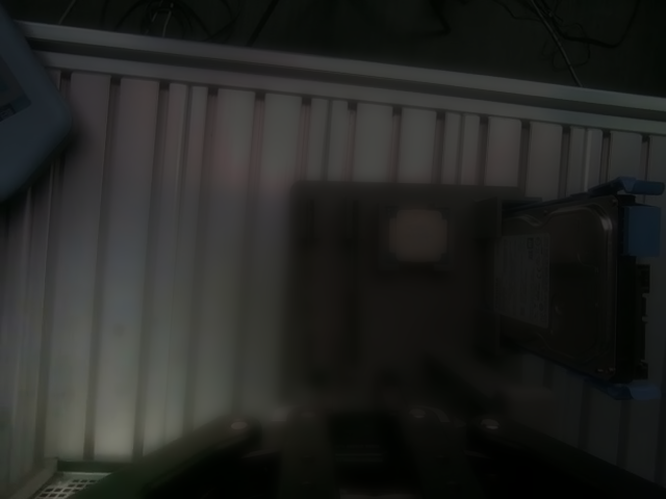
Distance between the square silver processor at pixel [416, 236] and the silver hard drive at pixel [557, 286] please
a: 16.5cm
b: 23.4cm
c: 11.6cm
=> c: 11.6cm
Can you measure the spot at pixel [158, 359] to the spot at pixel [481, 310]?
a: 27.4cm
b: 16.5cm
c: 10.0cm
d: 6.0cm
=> a: 27.4cm
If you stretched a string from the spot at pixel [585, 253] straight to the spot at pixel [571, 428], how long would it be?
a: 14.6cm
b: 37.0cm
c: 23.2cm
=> c: 23.2cm
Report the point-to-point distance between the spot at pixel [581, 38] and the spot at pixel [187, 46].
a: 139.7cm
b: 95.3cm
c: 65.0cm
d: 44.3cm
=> a: 139.7cm
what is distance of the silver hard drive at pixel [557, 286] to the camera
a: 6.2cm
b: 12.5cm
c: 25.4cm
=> c: 25.4cm
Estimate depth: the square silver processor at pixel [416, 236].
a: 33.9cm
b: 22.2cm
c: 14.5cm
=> a: 33.9cm
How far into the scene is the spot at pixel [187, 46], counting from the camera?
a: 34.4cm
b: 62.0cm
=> a: 34.4cm
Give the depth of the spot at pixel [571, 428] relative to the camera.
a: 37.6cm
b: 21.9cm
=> a: 37.6cm
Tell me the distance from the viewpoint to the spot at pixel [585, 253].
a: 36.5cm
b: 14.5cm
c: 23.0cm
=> c: 23.0cm
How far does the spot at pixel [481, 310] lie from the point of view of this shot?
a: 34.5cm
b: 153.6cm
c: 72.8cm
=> a: 34.5cm
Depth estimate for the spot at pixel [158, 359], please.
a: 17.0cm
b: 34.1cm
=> b: 34.1cm
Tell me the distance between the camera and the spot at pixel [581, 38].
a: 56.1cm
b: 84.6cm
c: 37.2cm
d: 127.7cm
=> d: 127.7cm
